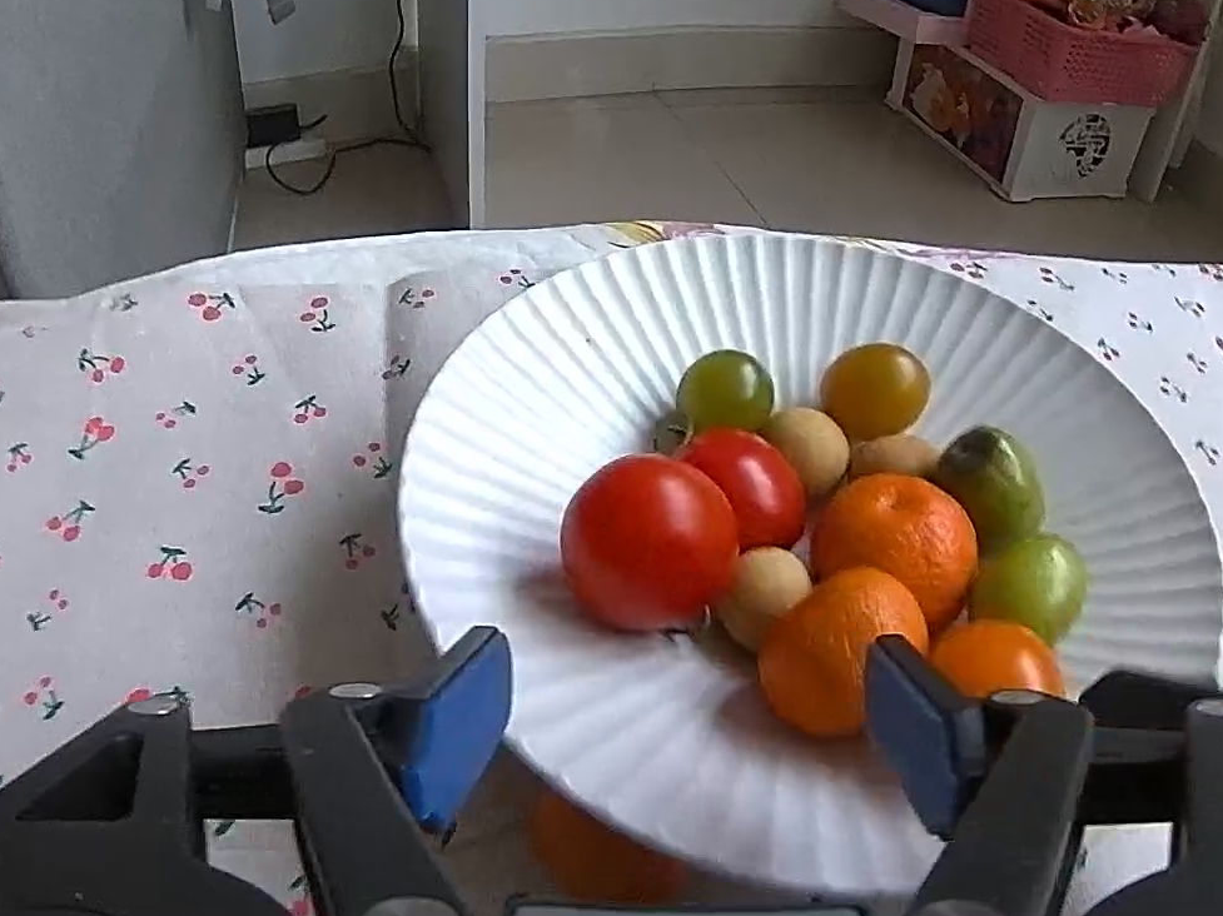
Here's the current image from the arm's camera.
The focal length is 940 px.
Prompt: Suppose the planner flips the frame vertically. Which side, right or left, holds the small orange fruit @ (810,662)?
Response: Right

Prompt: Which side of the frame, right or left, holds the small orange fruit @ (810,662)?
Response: Right

